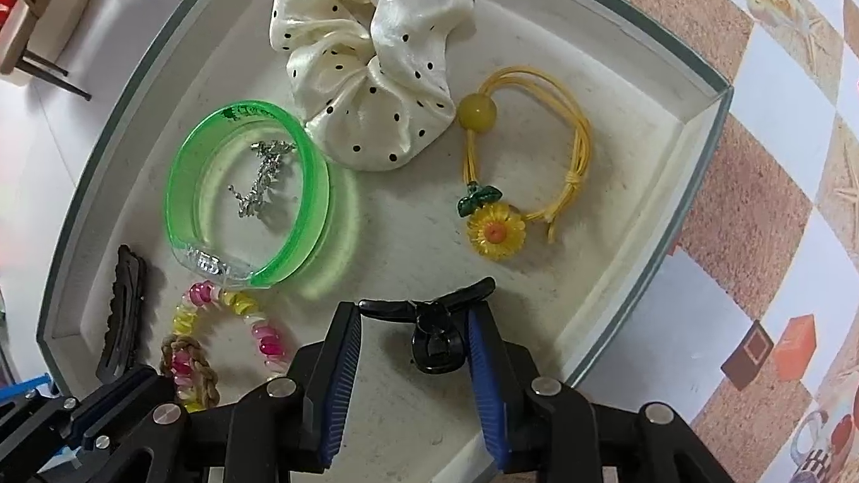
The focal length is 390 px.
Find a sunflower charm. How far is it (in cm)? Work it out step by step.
Location: (495, 232)
Edge pixels: (483, 205), (509, 256)
Span in pixels = sqrt((509 - 483)^2 + (256 - 205)^2) = 57 px
Actual span: about 1.8 cm
Distance = focal length * actual span / span in pixels = 390 * 1.8 / 57 = 12.3 cm
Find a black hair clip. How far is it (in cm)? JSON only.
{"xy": [439, 345], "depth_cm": 11.6}
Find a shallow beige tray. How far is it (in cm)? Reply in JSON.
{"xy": [411, 459], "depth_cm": 12.6}
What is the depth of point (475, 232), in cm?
12.7
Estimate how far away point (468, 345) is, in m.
0.114
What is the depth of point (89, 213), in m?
0.153
